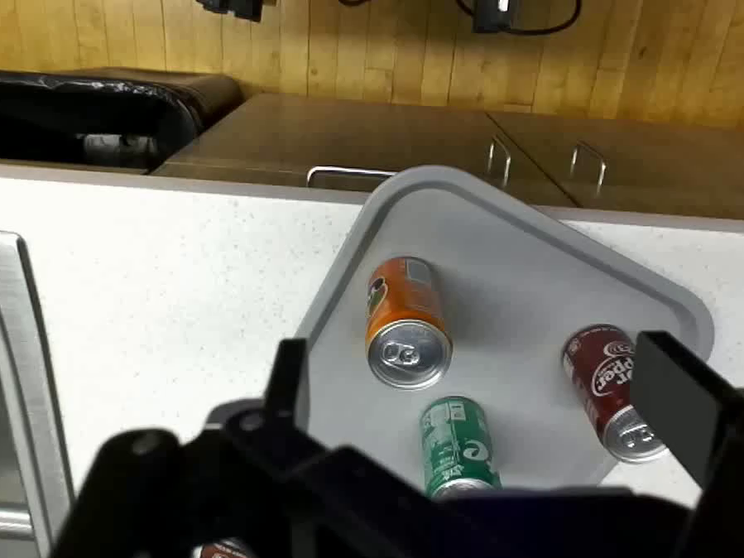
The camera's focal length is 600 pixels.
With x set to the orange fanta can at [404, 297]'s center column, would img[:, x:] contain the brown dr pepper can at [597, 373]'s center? yes
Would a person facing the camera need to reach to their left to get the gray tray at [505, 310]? yes
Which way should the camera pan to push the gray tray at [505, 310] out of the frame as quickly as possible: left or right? left
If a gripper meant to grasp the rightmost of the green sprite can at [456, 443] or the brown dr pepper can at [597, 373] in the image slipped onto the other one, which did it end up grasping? the green sprite can
